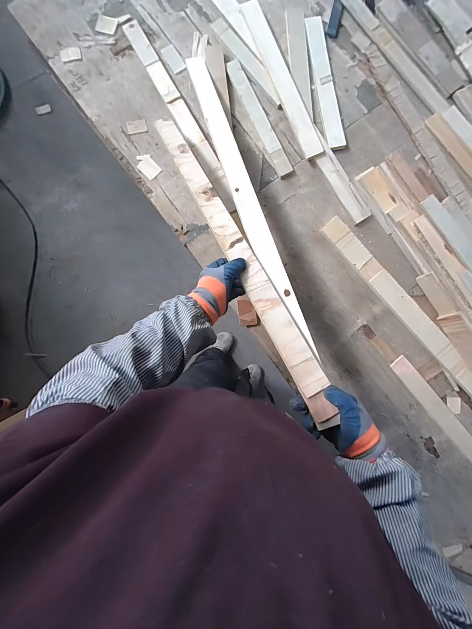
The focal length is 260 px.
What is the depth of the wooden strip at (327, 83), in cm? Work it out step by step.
Opposite edges: (310, 16), (338, 150)
Actual size ≈ 38.0 cm
Size in the image = √((338 − 310)² + (150 − 16)²) = 137 px
Depth = focal length × actual size ÷ size in the image = 260 × 38.0 ÷ 137 = 72.1 cm
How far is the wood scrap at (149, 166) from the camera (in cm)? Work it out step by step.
Opposite edges: (137, 155), (155, 177)
Actual size ≈ 7.9 cm
Size in the image = √((155 − 137)² + (177 − 155)²) = 28 px
Depth = focal length × actual size ÷ size in the image = 260 × 7.9 ÷ 28 = 73.4 cm
